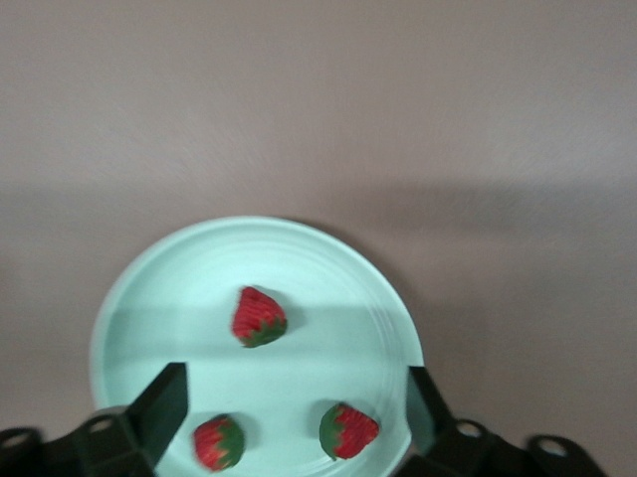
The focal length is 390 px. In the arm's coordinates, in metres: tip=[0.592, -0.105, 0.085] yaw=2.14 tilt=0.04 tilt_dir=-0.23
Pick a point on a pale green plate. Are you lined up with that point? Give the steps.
Pale green plate: at (328, 299)
Going straight down, the gripper lands at: (309, 326)
Error right in the image ≈ 0.013 m
Error up in the image ≈ 0.018 m
Image right, in the arm's axes = (cos(yaw), sin(yaw)) = (cos(2.14), sin(2.14)) = (-0.539, 0.842)
Image up, in the arm's axes = (-sin(yaw), cos(yaw)) = (-0.842, -0.539)
Move = error right × image right + error up × image up = 0.013 × (-0.539, 0.842) + 0.018 × (-0.842, -0.539) = (-0.022, 0.001) m
New position = tip + move = (0.592, -0.105) + (-0.022, 0.001) = (0.570, -0.104) m
Length of the move = √((-0.022)² + 0.001²) = 0.022 m
Lined up (within 0.02 m)? 0.022 ≥ 0.02, so no
